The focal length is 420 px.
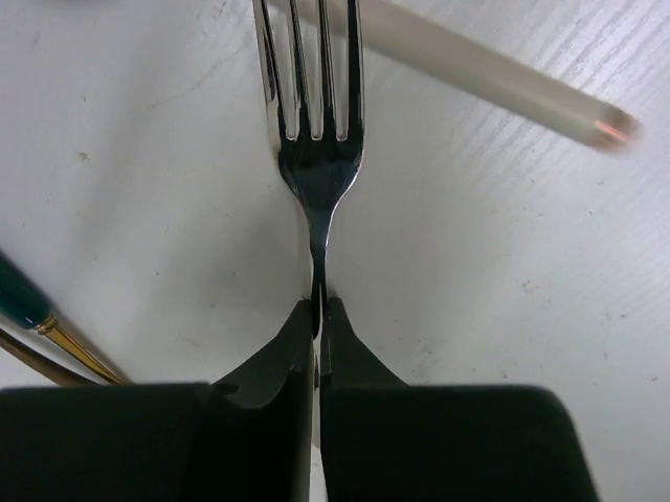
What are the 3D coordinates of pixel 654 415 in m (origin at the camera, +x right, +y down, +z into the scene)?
(0.137, 0.070, 0.177)

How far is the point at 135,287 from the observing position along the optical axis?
15.2 cm

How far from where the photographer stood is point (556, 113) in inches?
4.38

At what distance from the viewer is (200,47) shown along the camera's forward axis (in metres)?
0.11

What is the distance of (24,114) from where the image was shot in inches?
4.69

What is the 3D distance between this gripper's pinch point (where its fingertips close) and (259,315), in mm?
26

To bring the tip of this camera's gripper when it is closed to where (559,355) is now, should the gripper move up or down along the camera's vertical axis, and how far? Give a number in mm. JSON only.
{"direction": "down", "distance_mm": 20}

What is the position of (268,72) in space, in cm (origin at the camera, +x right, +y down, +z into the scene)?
(-1.8, -4.8, 10.9)

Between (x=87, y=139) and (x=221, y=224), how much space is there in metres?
0.05

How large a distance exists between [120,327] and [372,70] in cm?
13.5

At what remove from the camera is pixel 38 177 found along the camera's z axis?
5.12 inches

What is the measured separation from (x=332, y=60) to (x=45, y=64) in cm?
7.8

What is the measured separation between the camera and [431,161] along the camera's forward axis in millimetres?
120

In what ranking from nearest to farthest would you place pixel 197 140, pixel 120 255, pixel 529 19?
pixel 529 19 → pixel 197 140 → pixel 120 255

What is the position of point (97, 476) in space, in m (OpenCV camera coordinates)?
(-0.017, 0.016, 0.030)

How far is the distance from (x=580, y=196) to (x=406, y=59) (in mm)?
67

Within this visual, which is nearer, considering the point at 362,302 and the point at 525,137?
the point at 525,137

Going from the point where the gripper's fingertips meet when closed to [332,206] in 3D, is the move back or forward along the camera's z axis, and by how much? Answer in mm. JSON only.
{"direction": "back", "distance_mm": 25}

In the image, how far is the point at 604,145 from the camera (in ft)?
0.38

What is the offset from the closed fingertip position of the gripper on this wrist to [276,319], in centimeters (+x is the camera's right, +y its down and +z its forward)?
(-1.8, 0.6, 0.8)

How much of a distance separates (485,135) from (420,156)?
19mm

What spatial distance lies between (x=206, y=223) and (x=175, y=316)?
4.6 centimetres

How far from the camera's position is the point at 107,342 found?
0.17 metres

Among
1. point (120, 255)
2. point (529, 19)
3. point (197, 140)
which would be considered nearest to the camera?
point (529, 19)

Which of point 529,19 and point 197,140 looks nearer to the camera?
point 529,19

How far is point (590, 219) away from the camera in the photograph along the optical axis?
0.419ft
